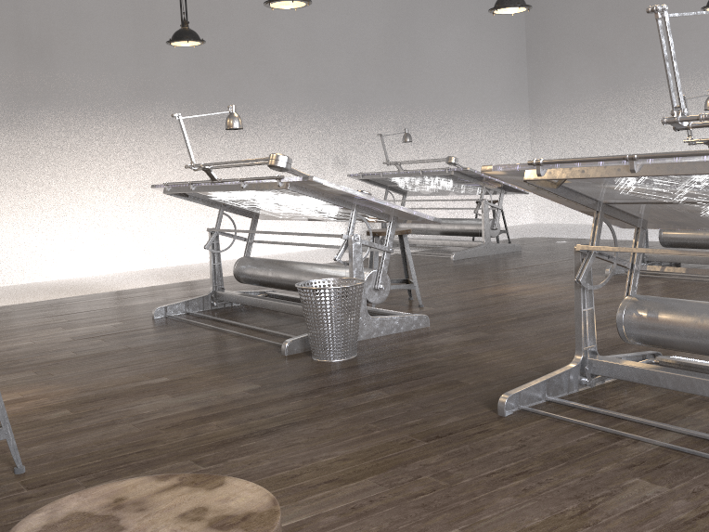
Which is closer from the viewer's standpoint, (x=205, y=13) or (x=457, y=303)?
(x=457, y=303)

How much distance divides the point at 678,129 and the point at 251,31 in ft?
26.1

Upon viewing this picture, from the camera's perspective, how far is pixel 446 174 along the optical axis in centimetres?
824

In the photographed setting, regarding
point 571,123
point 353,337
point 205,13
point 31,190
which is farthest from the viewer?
point 571,123

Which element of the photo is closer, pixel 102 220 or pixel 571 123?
pixel 102 220

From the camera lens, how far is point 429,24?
11.2 meters

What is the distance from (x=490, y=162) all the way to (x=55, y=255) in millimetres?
6377

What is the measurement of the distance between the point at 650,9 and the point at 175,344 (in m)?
3.27

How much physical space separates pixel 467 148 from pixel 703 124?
9.60 metres

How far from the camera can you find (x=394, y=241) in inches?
378

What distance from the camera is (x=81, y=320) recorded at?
5740 mm

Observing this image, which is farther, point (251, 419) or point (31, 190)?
point (31, 190)

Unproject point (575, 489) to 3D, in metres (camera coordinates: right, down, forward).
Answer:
(0.61, 0.62, 2.31)

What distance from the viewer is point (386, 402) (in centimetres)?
329

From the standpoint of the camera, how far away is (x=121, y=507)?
40.3 inches

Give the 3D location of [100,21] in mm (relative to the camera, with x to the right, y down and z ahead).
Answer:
(-2683, -2579, 8579)

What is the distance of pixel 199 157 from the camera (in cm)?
934

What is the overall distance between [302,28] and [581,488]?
28.2 ft

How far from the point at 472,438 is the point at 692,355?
1501 mm

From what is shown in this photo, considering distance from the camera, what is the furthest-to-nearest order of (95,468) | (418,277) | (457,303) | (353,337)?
(418,277) → (457,303) → (353,337) → (95,468)

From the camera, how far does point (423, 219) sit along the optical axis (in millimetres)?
4585

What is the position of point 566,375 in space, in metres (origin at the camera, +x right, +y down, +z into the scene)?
(0.83, 0.43, 3.23)

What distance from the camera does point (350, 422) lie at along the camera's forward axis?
305 cm
